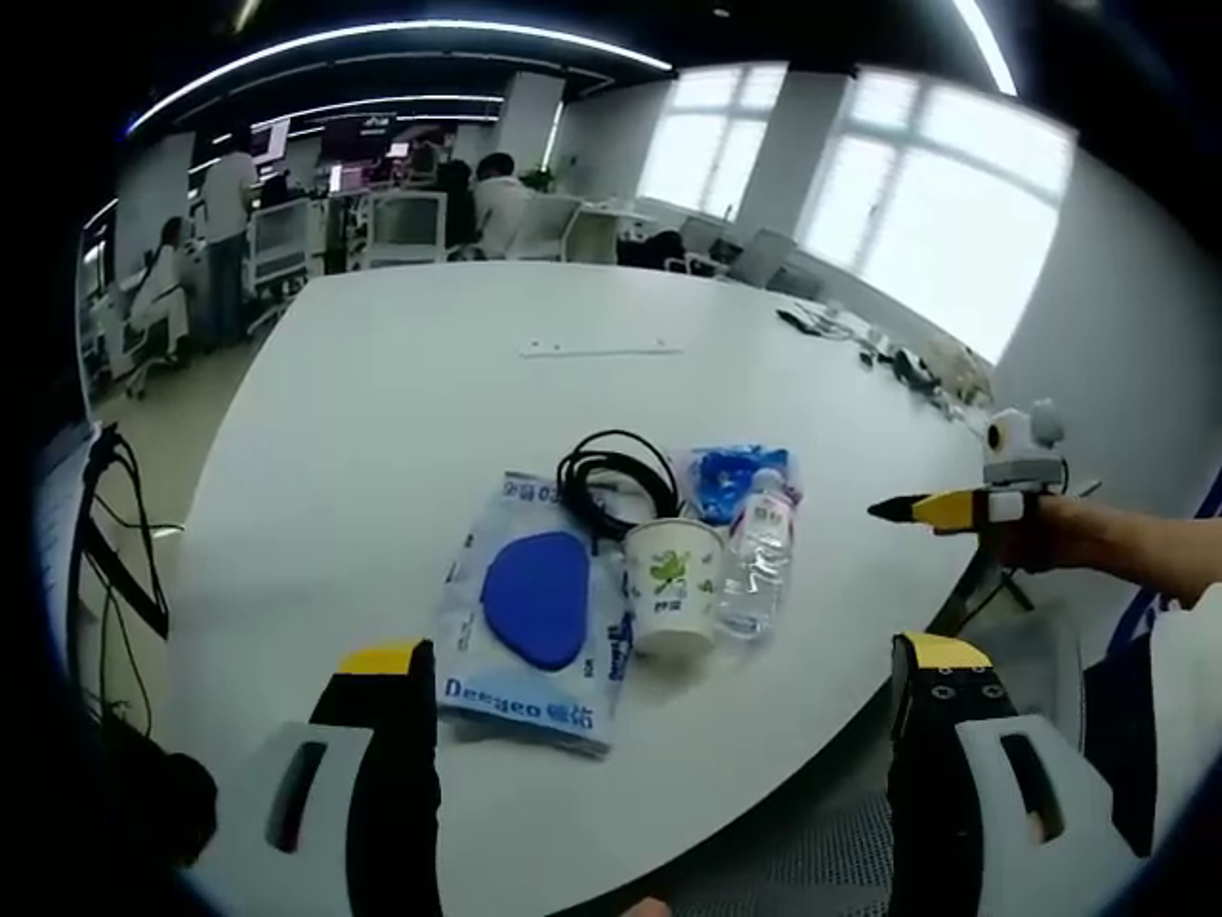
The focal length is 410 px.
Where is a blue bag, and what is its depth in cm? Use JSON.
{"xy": [726, 474], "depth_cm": 40.6}
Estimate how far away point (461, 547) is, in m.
0.287
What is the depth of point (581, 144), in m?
4.332
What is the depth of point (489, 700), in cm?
19.3
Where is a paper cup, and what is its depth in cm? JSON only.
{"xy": [674, 583], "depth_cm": 24.9}
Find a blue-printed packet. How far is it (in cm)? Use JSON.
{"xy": [537, 612], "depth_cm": 25.3}
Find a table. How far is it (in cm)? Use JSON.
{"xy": [382, 402], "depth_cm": 38.9}
